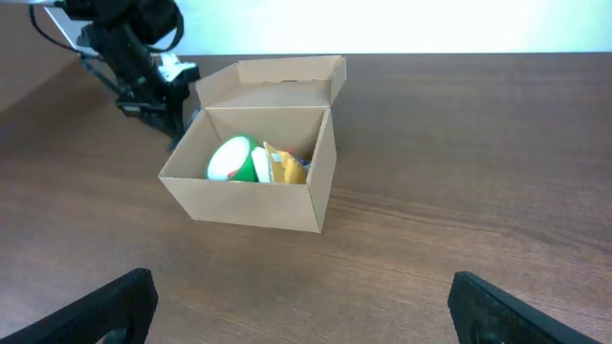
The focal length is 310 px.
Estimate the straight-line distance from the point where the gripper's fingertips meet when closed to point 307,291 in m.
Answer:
0.278

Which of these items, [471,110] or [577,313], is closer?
[577,313]

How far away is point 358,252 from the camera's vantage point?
0.374 metres

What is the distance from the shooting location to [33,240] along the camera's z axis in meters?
0.482

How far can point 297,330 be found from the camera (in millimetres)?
327

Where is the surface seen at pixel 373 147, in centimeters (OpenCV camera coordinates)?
(11.0, -3.6, 48.7)

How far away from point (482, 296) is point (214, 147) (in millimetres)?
460

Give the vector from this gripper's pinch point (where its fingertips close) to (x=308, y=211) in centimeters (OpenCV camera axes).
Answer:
(0.6, 1.3, 26.9)

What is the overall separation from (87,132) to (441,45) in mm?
772

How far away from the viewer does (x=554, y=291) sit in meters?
0.309

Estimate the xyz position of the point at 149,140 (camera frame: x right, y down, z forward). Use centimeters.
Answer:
(-30.2, -5.9, 60.8)

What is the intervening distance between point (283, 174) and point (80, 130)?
1.802ft

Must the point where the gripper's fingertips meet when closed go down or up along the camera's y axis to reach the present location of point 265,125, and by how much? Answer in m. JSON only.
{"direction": "up", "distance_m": 0.102}

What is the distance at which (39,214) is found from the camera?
1.707ft

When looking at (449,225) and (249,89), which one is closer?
(449,225)

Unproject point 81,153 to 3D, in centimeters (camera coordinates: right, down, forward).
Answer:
(-44.6, -3.5, 61.9)

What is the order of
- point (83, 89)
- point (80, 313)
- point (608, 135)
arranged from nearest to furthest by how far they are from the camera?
point (80, 313) → point (608, 135) → point (83, 89)

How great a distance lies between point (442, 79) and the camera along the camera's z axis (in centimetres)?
57.4

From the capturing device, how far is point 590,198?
1.207 ft

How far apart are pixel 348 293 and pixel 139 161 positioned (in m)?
0.446

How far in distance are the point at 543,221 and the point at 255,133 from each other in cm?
39.1

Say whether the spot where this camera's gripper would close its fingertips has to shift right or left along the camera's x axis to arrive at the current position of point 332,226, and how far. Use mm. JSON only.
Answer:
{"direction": "right", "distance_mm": 38}

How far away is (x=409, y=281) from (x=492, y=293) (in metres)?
0.289

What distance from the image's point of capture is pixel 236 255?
401 millimetres

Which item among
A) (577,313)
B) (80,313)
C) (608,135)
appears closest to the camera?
(80,313)

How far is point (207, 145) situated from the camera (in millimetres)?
476
